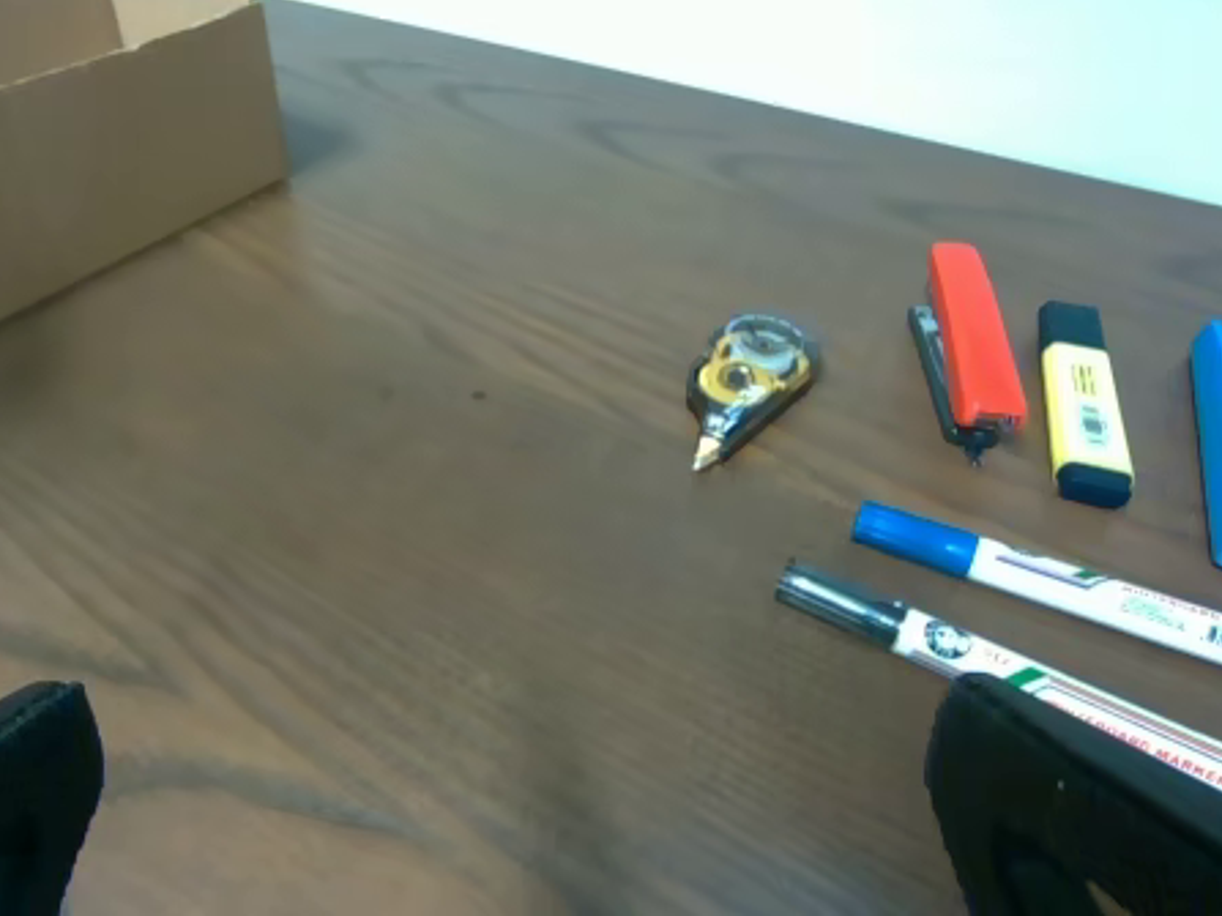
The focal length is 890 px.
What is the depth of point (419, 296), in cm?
42.4
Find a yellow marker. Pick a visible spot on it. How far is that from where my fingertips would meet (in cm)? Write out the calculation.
Where the fingertips would meet: pixel (501, 745), depth ≈ 9.5 cm
Yellow marker: pixel (1086, 425), depth ≈ 33.6 cm
Forward = object depth − fingertip depth = 33.6 − 9.5 = 24.1 cm
Right of the fingertips ≈ 22.3 cm
Down from the fingertips ≈ -3.3 cm
Distance = √(forward² + right² + down²) = √(24.1² + 22.3² + (-3.3)²) = 33.0 cm
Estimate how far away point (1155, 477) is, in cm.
33.7
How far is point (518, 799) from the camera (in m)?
0.241
